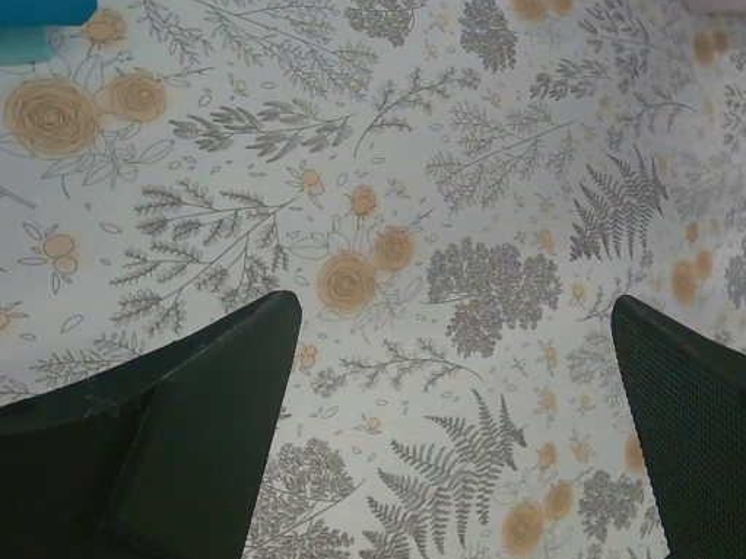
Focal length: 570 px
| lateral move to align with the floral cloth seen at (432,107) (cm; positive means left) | 1.7 |
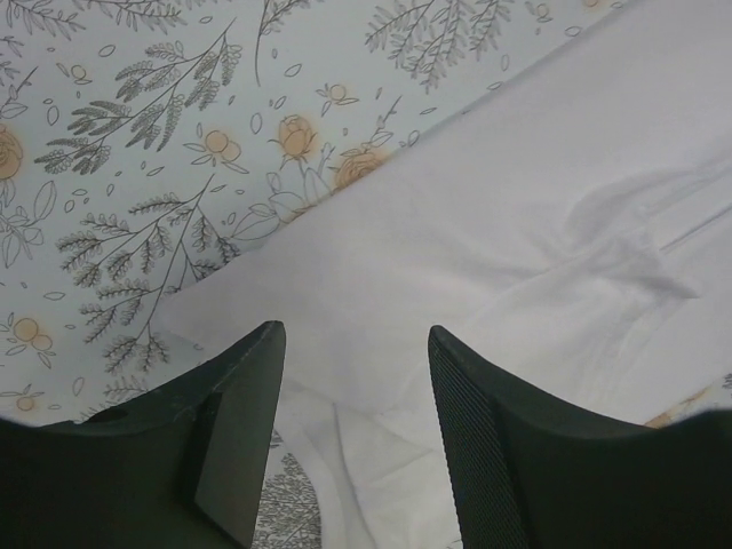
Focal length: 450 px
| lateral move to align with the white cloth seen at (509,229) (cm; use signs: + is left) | -8.5 |
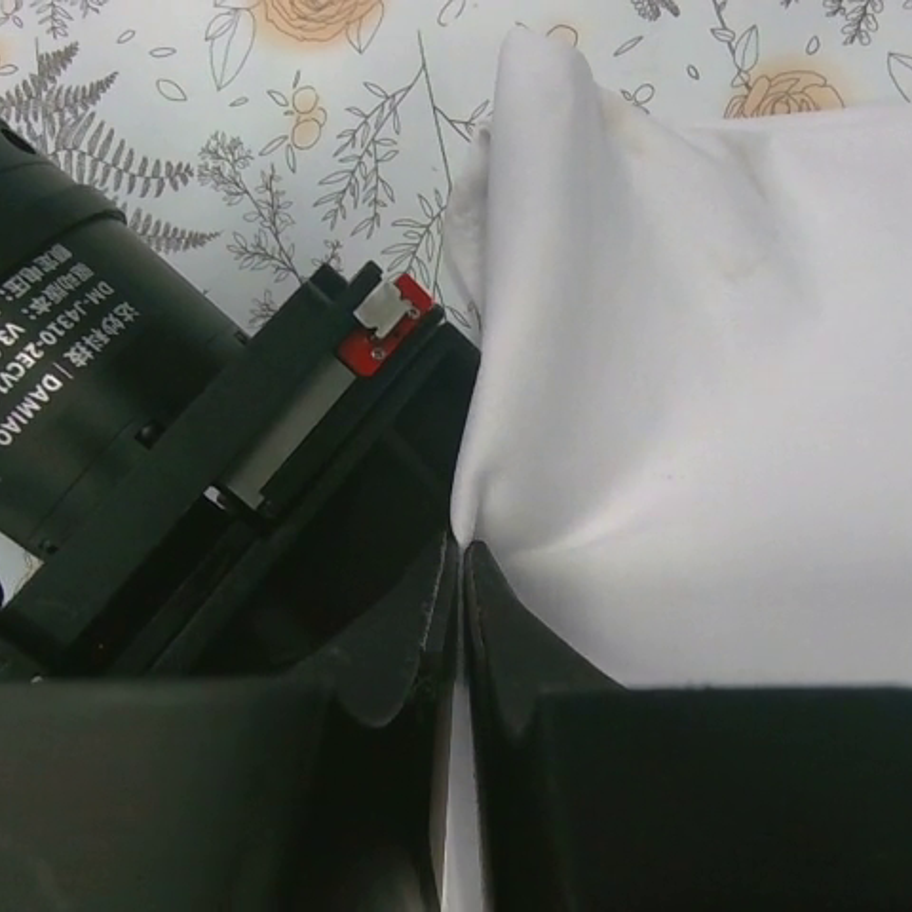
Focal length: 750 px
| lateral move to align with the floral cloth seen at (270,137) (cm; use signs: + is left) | 5.7 |
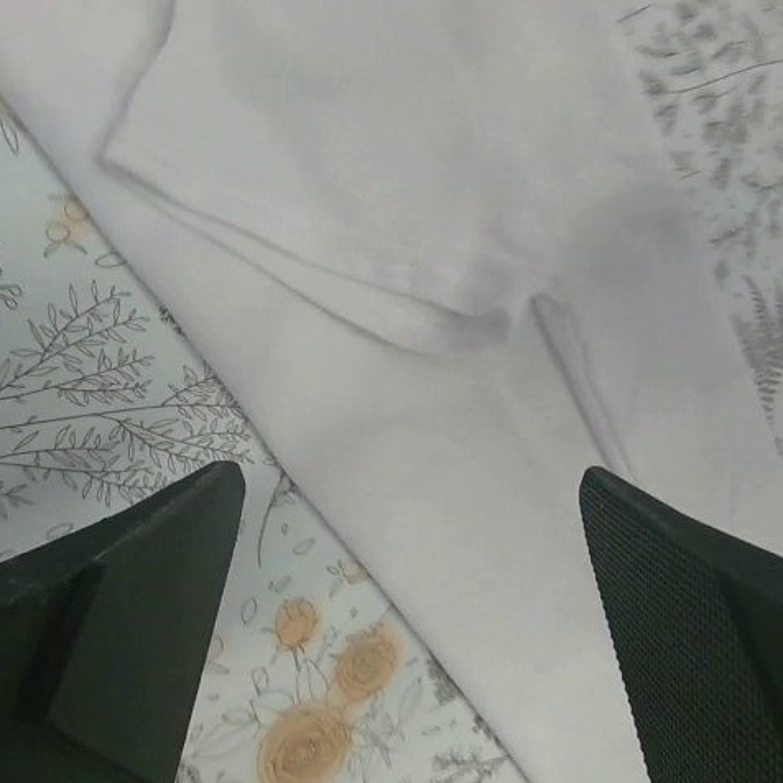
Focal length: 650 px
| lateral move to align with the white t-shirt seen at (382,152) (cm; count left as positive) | 1.1 |
